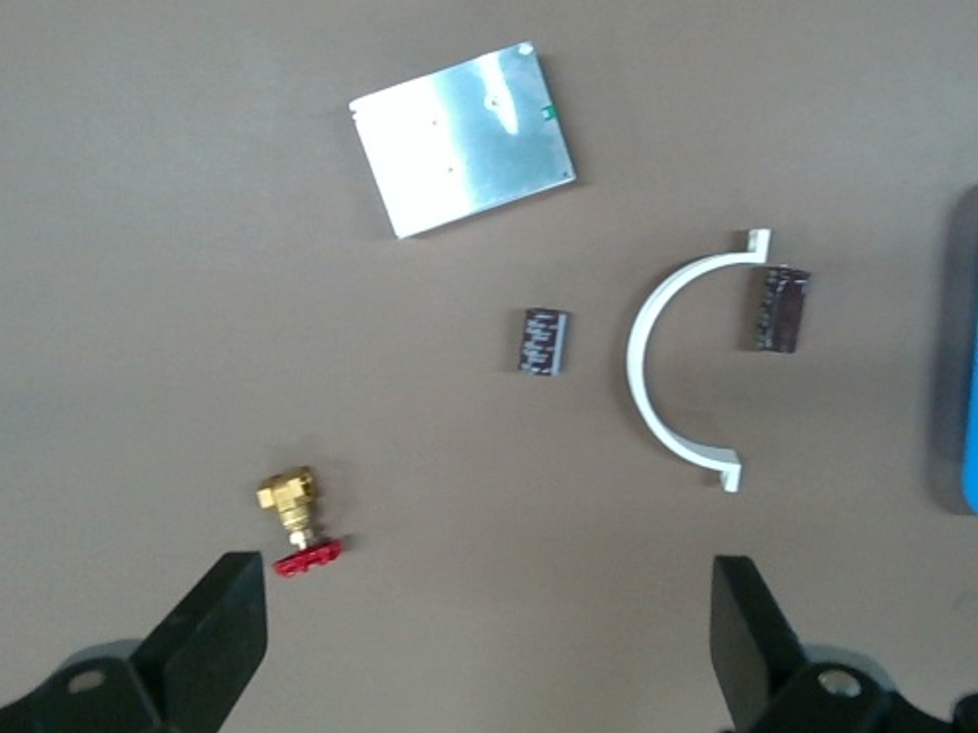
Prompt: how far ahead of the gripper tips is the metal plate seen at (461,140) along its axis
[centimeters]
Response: approx. 37.1 cm

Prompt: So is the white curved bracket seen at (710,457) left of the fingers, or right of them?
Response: right

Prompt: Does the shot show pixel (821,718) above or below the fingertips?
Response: below

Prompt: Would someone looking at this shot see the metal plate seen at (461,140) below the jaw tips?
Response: no

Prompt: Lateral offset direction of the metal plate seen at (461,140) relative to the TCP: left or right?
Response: left

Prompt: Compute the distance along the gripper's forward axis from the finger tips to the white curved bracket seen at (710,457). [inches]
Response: approx. 15.9 in

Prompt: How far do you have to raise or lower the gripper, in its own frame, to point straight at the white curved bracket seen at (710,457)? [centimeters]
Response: down by 8.5 cm

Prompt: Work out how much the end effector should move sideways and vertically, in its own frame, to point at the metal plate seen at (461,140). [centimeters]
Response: left by 4.1 cm and up by 14.7 cm

